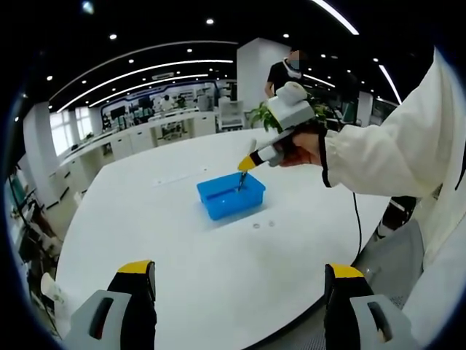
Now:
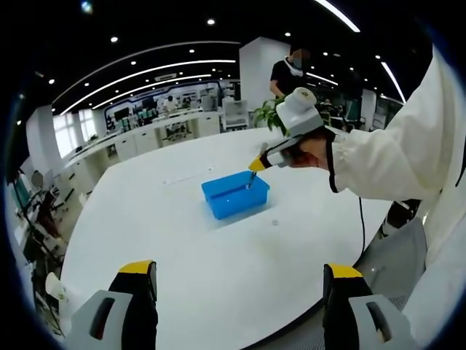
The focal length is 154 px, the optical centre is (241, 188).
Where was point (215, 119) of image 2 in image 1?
[211, 119]
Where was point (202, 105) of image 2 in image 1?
[198, 105]
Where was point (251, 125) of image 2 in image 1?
[247, 125]
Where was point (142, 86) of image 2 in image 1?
[139, 84]
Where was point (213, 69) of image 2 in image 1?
[210, 69]
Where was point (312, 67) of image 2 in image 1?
[310, 69]
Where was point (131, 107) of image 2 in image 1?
[127, 106]
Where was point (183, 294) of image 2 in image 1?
[178, 296]
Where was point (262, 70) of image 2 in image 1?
[259, 71]
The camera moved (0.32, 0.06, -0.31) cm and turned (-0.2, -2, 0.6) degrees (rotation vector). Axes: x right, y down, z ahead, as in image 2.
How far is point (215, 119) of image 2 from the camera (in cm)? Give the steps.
Same point in image 1: (211, 119)
Lens distortion: too large to triangulate
Depth ≈ 248.7 cm
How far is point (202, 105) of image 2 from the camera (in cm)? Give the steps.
Same point in image 1: (198, 105)
Lens distortion: too large to triangulate
Depth ≈ 285.7 cm
